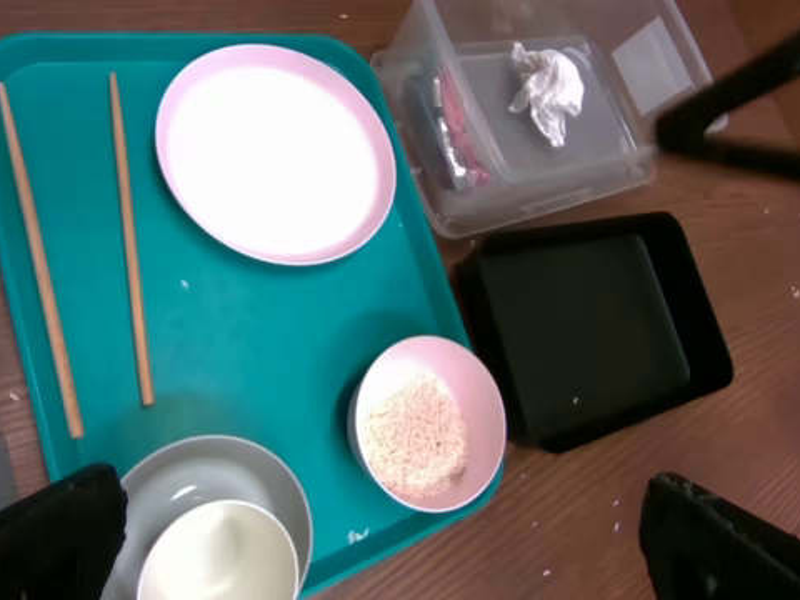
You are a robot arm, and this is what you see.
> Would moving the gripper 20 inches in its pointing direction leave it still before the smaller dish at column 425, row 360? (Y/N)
N.
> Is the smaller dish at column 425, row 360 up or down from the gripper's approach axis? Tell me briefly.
You'd move down.
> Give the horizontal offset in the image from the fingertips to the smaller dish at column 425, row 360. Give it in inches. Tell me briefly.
For the smaller dish at column 425, row 360: 1.2 inches right.
